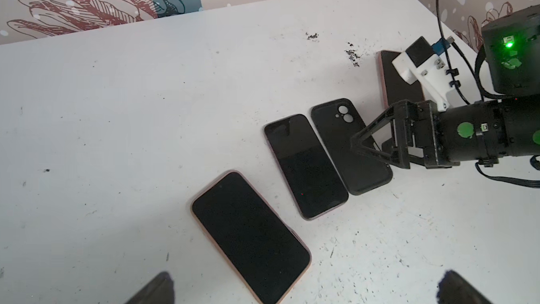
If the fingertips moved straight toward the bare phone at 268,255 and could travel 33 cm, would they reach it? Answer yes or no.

Yes

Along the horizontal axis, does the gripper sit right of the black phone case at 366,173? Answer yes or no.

No

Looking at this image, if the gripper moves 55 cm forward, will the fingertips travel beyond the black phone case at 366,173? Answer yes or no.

Yes

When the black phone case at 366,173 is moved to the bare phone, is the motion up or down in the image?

Down

